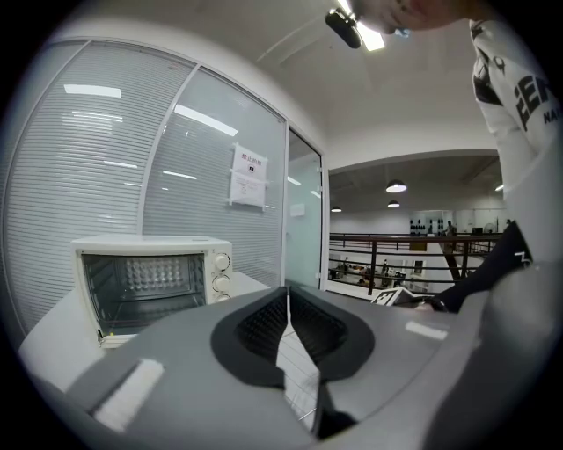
Relative to the camera, point (403, 235) sits at a depth of 13.6 feet.
The z-distance from the camera to point (262, 122) is 3.6 feet.
Measured from the camera, the farther of point (293, 272) and point (388, 214) is point (388, 214).
From where the picture was taken, point (288, 279) is about 4.9 feet away.
Along the camera's viewing axis, point (342, 127) is 6.6 feet out.
Point (200, 226) sits 2.4 feet from the camera.
